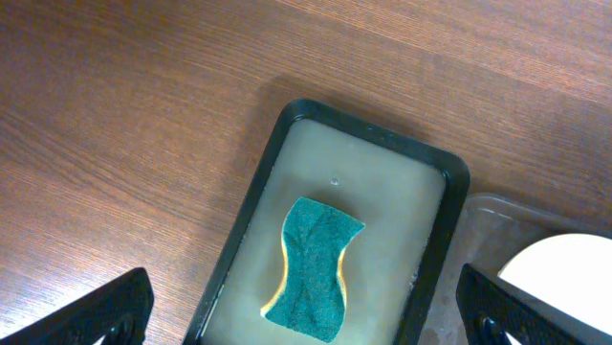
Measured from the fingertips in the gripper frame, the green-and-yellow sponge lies 0 centimeters right, 15 centimeters down and 12 centimeters forward.
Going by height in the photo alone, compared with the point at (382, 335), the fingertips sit higher.
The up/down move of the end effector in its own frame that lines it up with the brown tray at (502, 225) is 12 centimeters down.
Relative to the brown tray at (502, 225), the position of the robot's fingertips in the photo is lower.
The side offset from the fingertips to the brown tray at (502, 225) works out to 20 centimeters right.
